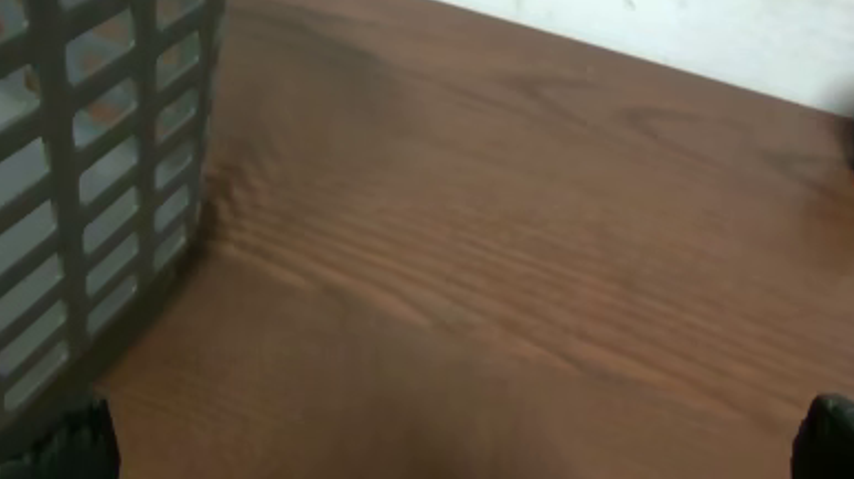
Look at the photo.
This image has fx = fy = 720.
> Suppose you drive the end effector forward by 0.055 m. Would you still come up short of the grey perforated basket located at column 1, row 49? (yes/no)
Yes.
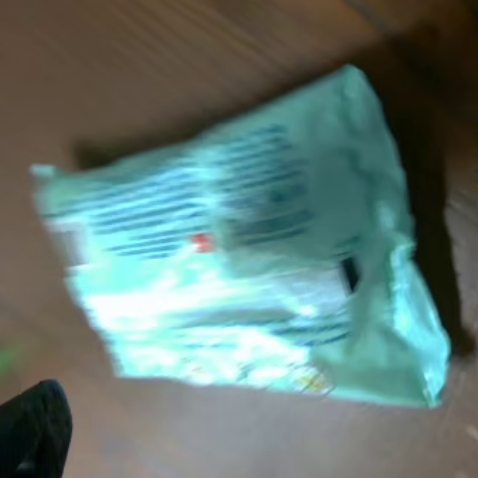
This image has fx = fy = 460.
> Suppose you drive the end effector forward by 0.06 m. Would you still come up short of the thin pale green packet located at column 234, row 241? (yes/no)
No.
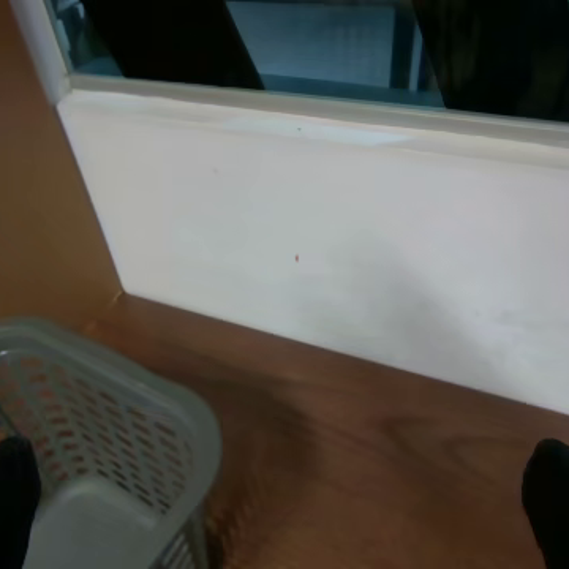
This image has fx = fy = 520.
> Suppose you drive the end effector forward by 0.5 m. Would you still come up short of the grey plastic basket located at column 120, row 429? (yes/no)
No.
